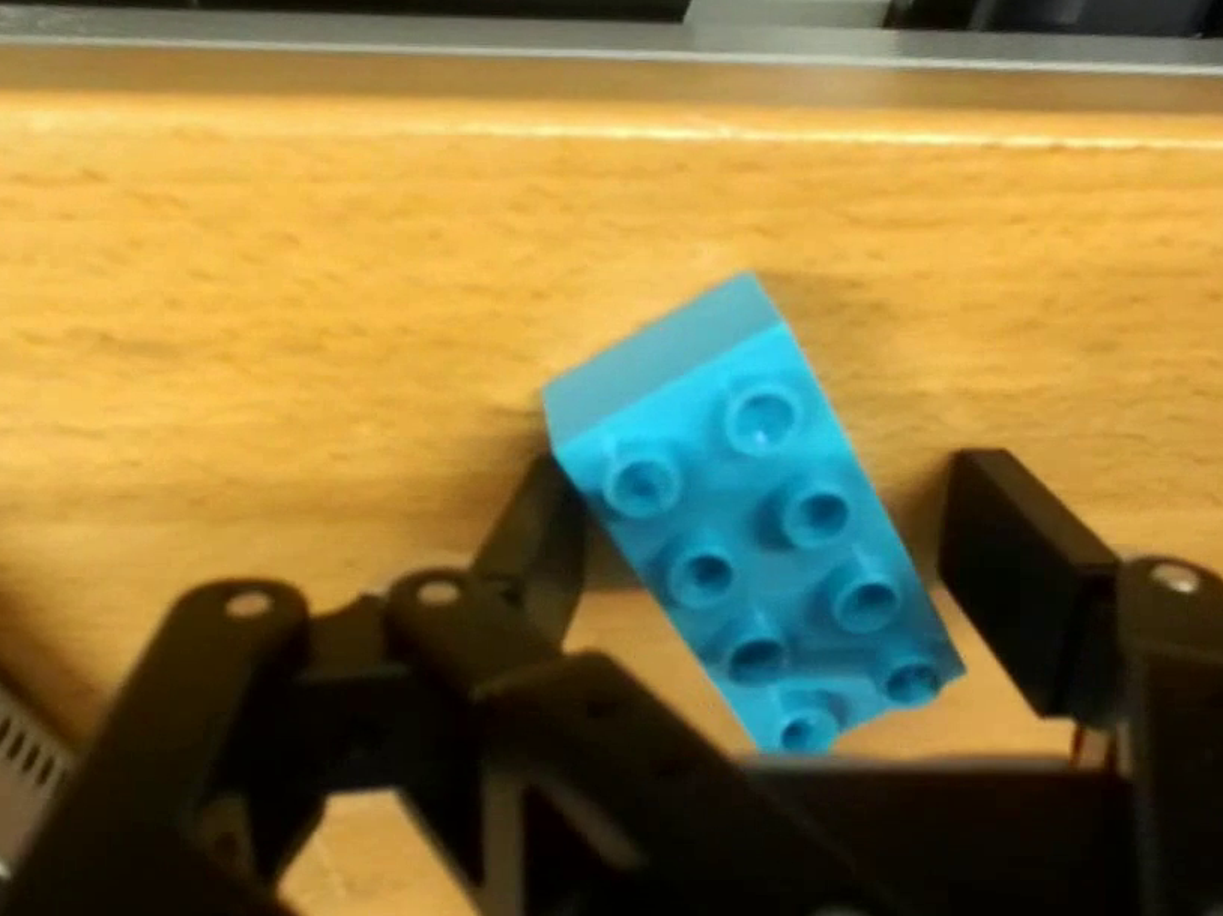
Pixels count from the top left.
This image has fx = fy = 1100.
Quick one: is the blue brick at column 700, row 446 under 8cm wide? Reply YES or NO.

YES.

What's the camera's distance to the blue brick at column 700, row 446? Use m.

Looks like 0.146m.

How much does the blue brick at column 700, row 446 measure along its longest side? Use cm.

That's around 6.9cm.

